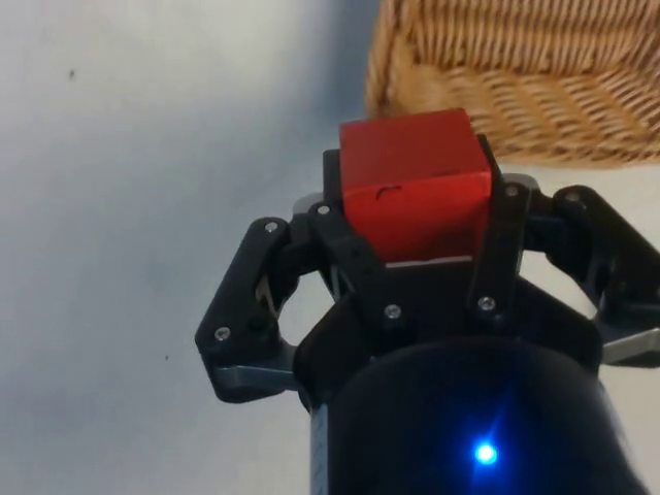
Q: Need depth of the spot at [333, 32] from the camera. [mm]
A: 325 millimetres
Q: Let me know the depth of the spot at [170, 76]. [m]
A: 0.326 metres
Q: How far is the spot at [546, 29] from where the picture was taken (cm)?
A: 33.6 centimetres
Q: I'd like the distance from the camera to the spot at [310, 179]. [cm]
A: 36.7 centimetres
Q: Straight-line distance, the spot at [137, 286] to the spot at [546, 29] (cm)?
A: 27.6 centimetres
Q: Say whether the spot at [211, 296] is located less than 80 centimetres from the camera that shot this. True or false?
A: true
